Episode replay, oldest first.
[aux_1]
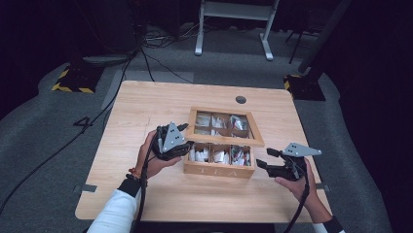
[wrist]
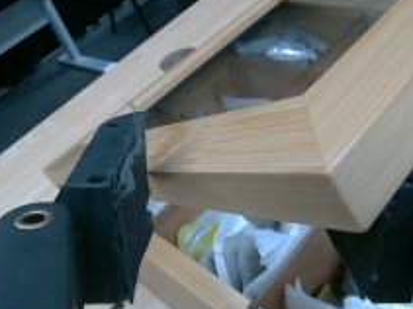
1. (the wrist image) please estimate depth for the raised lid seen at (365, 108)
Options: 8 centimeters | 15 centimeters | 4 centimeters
8 centimeters
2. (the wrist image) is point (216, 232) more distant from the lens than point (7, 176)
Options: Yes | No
No
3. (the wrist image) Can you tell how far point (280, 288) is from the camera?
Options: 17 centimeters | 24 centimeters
17 centimeters
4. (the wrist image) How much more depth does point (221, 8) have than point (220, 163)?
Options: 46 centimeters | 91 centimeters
46 centimeters
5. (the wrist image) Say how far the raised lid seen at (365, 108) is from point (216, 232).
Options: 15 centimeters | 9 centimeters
15 centimeters
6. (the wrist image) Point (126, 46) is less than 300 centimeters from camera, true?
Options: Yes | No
Yes
